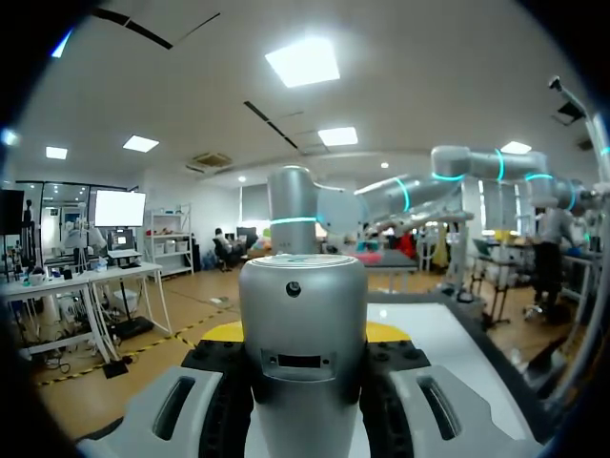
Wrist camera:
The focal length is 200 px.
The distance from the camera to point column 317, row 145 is 141.5 in.
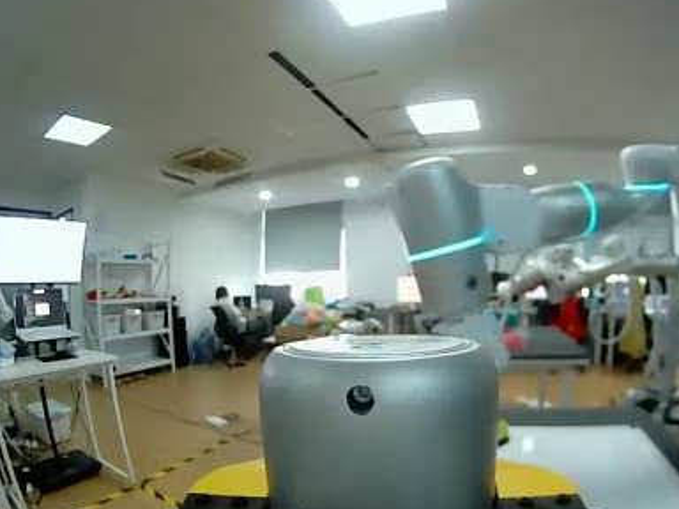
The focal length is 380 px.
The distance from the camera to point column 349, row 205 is 214.4 in.
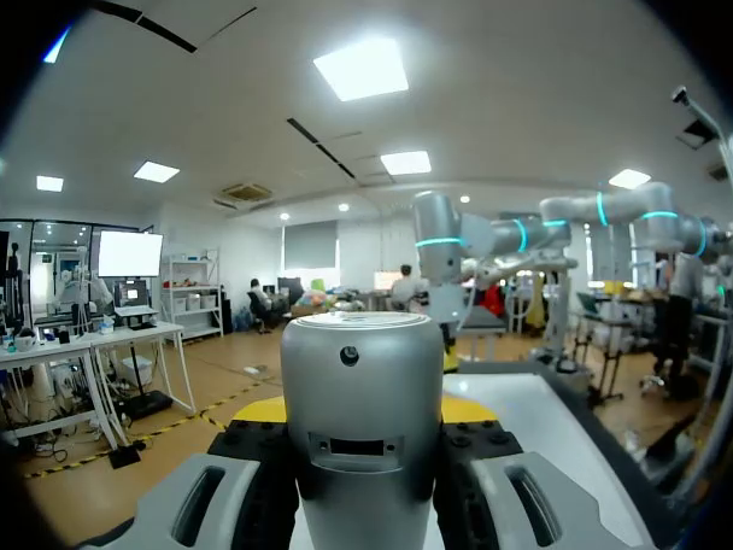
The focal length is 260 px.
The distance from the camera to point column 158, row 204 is 138.2 in.
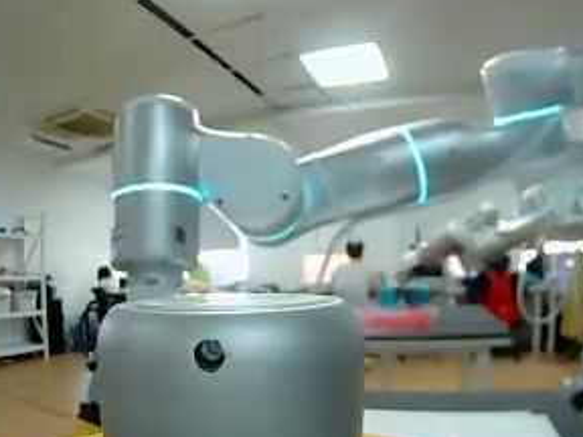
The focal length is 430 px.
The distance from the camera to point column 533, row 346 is 161.3 in.
